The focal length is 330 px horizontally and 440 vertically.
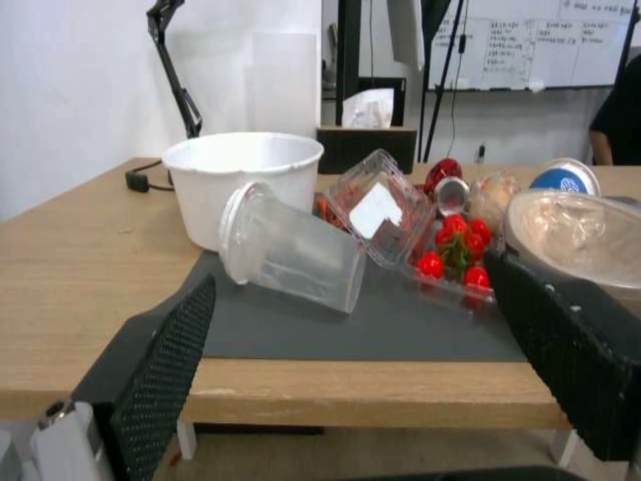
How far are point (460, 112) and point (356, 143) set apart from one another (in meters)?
2.416

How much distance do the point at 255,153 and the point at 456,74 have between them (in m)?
2.317

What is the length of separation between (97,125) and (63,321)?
658 mm

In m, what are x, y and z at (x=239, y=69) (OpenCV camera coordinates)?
(-0.194, -0.313, 0.763)

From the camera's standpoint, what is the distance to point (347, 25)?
85.1 centimetres

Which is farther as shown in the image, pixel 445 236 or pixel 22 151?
pixel 22 151

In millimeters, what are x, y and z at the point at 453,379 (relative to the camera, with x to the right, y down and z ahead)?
(101, 76, 252)

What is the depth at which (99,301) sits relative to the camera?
0.326 metres

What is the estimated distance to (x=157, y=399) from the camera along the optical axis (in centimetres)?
7.7

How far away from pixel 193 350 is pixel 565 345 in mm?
100

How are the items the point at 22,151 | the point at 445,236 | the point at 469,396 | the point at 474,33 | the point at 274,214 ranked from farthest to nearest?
1. the point at 474,33
2. the point at 22,151
3. the point at 445,236
4. the point at 274,214
5. the point at 469,396

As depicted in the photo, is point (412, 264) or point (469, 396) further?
point (412, 264)

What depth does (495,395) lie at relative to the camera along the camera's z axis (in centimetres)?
23.9

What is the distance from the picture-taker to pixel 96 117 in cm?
79.6

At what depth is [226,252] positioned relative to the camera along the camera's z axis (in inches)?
12.21

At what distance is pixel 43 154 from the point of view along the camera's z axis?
0.824 m

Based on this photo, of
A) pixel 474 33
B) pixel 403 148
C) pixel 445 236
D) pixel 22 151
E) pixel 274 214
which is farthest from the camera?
pixel 474 33

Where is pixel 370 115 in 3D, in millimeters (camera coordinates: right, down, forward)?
(109, -222, 736)

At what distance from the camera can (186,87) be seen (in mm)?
774

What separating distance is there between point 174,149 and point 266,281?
24.0 centimetres

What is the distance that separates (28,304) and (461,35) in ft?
8.660

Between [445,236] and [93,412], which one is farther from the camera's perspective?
[445,236]

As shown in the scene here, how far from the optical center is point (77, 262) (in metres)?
0.393
